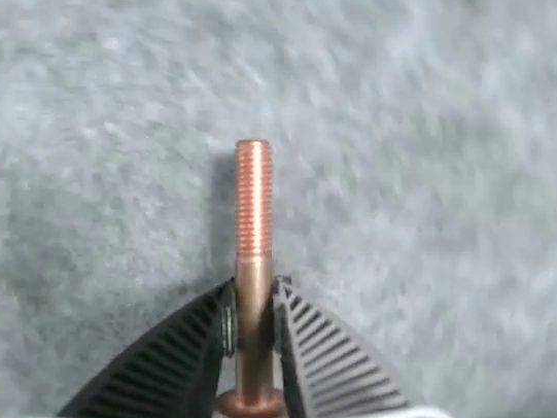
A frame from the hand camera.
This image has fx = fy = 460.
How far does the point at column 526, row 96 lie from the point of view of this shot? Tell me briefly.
12 cm.
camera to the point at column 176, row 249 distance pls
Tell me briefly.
Approximately 15 cm.
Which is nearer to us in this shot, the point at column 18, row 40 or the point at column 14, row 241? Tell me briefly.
It's the point at column 18, row 40.
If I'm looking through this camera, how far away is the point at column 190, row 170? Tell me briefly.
I'd say 14 cm.
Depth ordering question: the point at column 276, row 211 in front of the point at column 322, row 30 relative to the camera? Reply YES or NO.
NO
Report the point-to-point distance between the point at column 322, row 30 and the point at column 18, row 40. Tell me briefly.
roughly 9 cm
